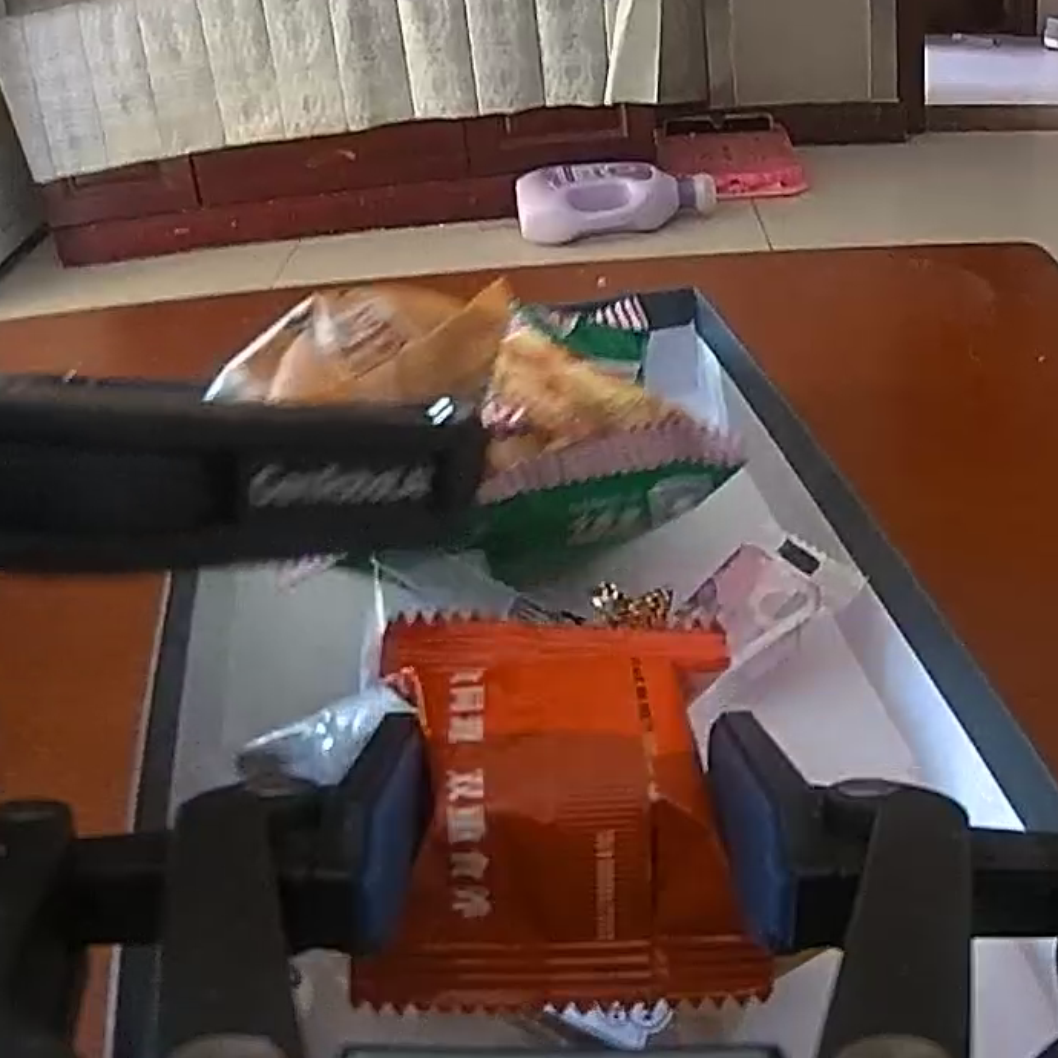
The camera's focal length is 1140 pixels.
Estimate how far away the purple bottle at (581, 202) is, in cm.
194.4
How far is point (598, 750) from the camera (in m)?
0.121
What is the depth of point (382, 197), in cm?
200.0
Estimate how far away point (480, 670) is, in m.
0.134
